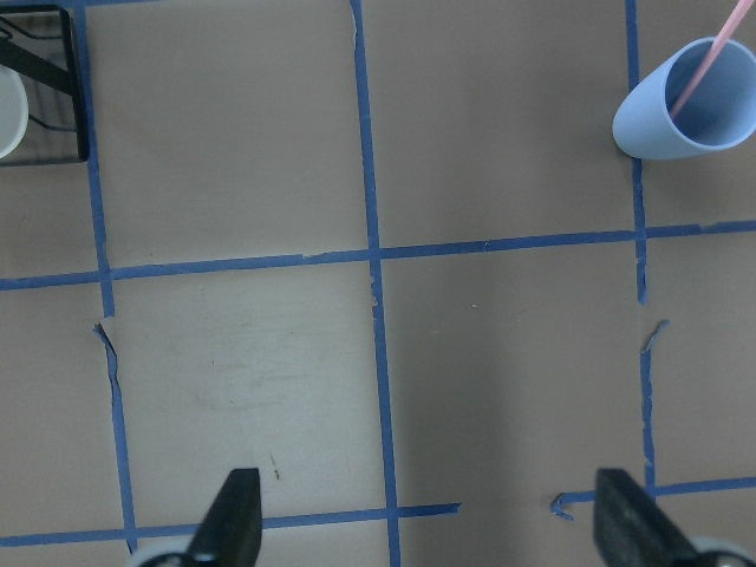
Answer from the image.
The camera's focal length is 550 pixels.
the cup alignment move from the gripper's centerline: 0.244 meters to the right, then 0.173 meters up
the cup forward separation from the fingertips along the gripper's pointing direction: 0.328 meters
